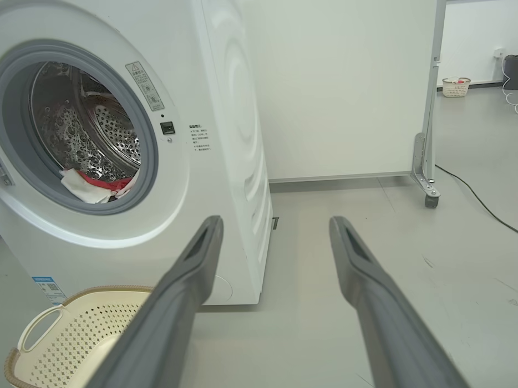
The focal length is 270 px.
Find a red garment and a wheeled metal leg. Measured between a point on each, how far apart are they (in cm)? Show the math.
Red garment: pixel (113, 186), depth: about 60.3 cm
Wheeled metal leg: pixel (419, 144), depth: about 99.1 cm
Offset in the image plane: about 91.9 cm
Depth offset = 99.1 - 60.3 = 38.8 cm
Distance = sqrt(offset in the image plane^2 + depth offset^2) = sqrt(91.9^2 + 38.8^2) = 99.8 cm
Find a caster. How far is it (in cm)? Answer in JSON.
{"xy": [432, 200], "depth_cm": 92.2}
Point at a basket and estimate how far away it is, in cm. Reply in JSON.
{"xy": [50, 369], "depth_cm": 49.4}
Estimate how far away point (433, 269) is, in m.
0.702
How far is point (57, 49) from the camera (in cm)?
39.8
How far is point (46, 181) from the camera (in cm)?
53.7
